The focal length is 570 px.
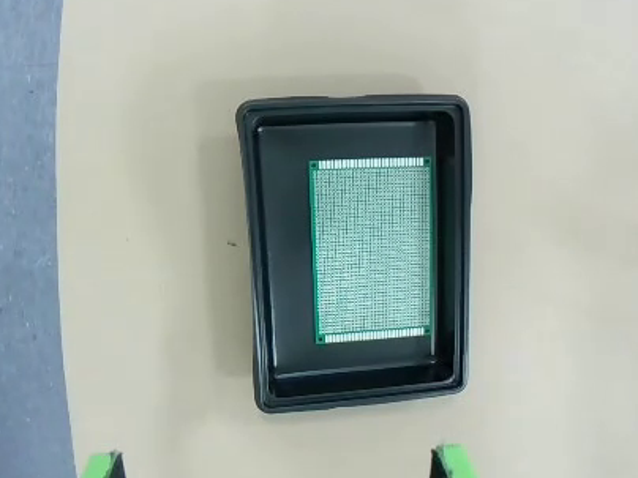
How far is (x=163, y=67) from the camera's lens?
33.0 centimetres

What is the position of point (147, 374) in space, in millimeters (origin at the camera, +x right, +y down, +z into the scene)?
(-113, 89, 358)

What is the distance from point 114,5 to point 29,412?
119.1 cm

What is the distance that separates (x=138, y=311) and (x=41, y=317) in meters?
0.97

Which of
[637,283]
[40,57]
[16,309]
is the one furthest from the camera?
[16,309]

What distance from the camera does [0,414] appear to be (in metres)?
1.19

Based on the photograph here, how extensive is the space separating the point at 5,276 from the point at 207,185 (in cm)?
102.7

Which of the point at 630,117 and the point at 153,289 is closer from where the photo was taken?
the point at 153,289

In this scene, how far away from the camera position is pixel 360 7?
342 millimetres

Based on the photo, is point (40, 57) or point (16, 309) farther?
point (16, 309)

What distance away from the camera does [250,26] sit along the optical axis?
33.4cm

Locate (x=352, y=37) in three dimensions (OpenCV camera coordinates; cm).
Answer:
(2.3, -12.8, 34.5)

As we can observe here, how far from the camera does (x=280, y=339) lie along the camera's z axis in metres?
0.36

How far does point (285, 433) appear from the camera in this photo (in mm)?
378

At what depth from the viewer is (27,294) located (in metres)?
1.16

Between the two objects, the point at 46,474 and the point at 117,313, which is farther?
the point at 46,474

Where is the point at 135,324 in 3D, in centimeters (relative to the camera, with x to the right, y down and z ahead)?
(-11.9, 5.4, 35.1)

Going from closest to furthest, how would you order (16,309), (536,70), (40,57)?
(536,70) → (40,57) → (16,309)

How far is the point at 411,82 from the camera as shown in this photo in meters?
0.35

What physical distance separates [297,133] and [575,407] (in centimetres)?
30.3

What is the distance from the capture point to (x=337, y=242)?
36.0cm

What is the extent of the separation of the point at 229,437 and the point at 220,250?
132 millimetres

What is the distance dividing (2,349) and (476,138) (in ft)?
3.96
